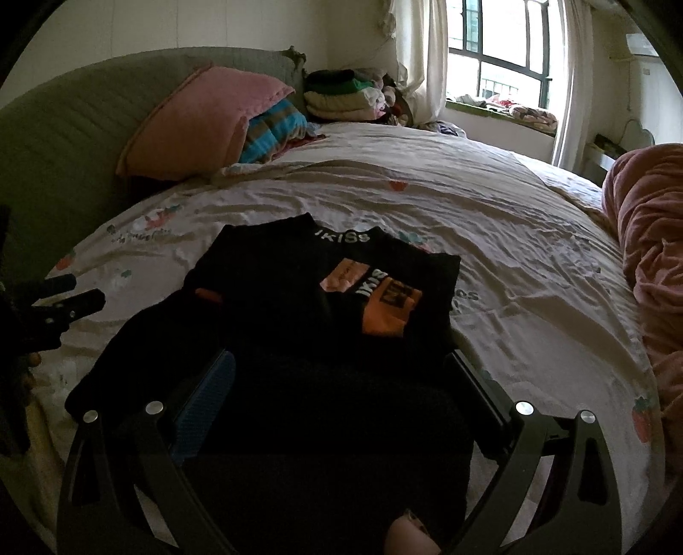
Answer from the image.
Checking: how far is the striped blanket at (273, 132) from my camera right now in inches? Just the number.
30.2
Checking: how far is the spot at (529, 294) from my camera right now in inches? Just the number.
12.5
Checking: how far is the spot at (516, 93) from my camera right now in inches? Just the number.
81.0
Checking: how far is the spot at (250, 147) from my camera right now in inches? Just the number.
27.0
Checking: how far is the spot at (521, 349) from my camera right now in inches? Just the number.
10.0
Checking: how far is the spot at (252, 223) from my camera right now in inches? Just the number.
19.1
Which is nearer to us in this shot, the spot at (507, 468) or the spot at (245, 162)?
spot at (507, 468)
